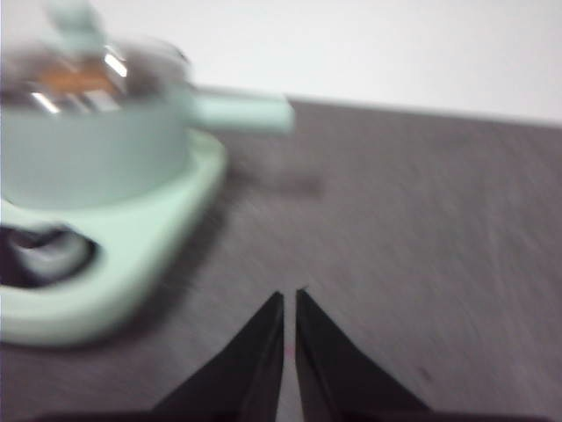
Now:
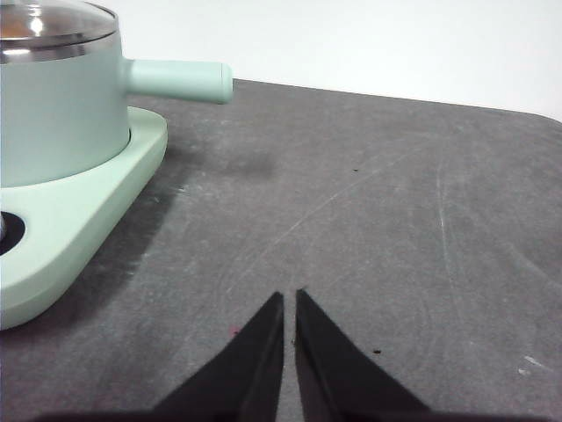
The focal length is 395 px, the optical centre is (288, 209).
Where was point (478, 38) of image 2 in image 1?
[531, 51]
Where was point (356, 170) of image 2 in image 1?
[404, 189]
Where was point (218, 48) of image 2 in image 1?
[268, 71]
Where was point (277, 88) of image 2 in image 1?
[324, 107]
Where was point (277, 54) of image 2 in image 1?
[324, 75]
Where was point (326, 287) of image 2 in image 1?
[372, 307]
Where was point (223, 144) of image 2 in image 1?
[273, 164]
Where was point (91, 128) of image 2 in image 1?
[158, 157]
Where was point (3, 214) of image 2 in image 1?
[84, 236]
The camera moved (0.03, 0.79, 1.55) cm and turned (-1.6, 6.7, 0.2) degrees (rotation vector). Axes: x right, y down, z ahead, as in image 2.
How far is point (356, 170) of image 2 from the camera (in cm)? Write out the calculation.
Match in image 1: (404, 189)
Lens distortion: small
Without the rotation = (404, 189) rotated by (1.6, -6.7, -0.2) degrees = (355, 178)
Parallax in y = 178 - 170 = 8 px, too small to triangulate
Depth by eye: about 45.1 cm
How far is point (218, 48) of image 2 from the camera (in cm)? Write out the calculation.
Match in image 1: (268, 71)
Lens distortion: small
Without the rotation = (268, 71) rotated by (1.6, -6.7, -0.2) degrees = (220, 57)
Parallax in y = 57 - 48 = 9 px, too small to triangulate
Depth by eye: about 67.6 cm
